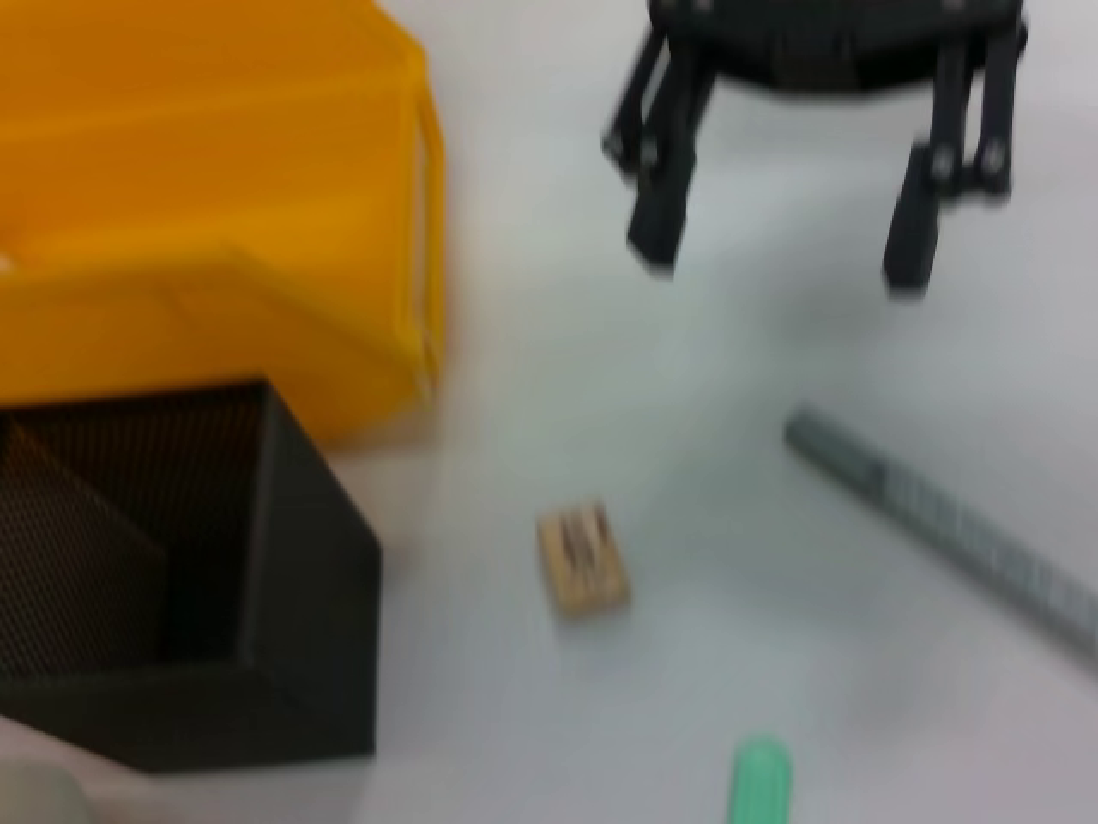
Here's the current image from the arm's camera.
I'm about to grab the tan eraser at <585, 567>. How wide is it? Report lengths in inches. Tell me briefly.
The estimated width of the tan eraser at <585, 567> is 0.8 in.
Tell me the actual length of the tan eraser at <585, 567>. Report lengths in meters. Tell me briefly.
Lengthwise, the tan eraser at <585, 567> comes in at around 0.032 m.
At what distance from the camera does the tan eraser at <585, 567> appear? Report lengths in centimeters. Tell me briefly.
The tan eraser at <585, 567> appears at a camera distance of 30.9 cm.
